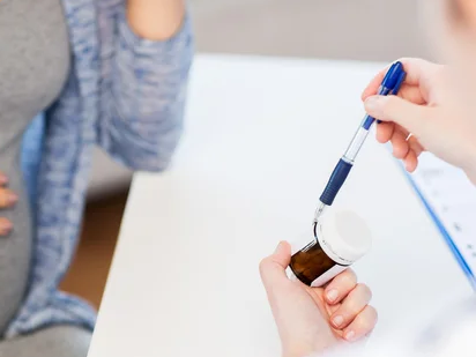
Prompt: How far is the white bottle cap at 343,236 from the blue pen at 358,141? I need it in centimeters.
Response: 10.6

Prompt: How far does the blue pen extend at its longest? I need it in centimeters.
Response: 13.5

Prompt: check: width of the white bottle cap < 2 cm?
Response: No.

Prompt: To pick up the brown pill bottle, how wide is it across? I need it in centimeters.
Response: 3.7

